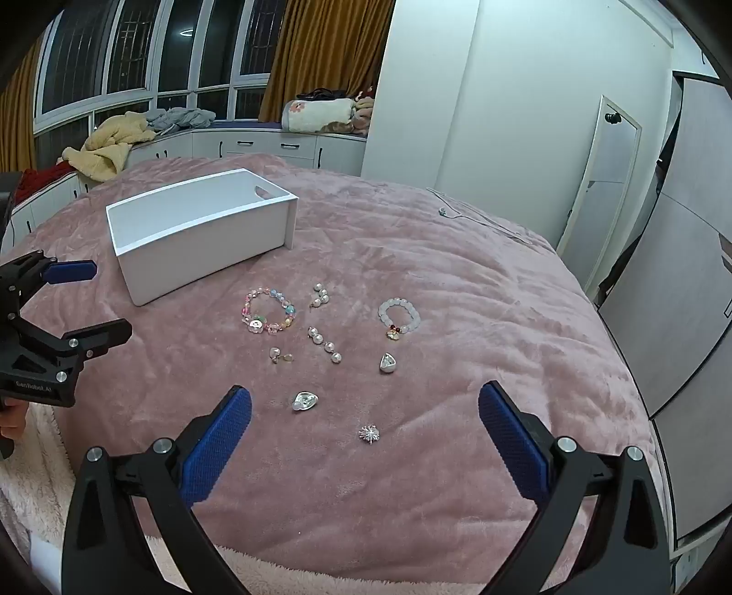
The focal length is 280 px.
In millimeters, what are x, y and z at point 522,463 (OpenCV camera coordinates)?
(49, 50, 68)

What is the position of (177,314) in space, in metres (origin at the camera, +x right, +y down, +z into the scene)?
(-0.252, 0.013, 0.314)

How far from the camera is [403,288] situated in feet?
1.470

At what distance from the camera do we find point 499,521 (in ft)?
0.621

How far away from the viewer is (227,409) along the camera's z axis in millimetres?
85

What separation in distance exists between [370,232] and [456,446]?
446mm

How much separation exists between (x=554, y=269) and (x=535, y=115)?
1.034 metres

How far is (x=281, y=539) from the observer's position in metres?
0.170

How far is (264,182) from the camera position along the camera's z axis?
0.455 metres

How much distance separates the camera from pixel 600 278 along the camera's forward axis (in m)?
1.409

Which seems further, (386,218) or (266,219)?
(386,218)

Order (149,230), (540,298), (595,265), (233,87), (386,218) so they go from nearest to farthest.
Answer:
(149,230) < (540,298) < (386,218) < (595,265) < (233,87)

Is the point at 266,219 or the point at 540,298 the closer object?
the point at 266,219

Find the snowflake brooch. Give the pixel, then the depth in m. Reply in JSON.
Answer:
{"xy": [369, 434], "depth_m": 0.261}

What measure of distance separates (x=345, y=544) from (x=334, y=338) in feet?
0.785

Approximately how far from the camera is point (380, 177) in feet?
4.394

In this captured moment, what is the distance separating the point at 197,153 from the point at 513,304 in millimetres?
2303

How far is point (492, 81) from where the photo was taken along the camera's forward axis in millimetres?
935
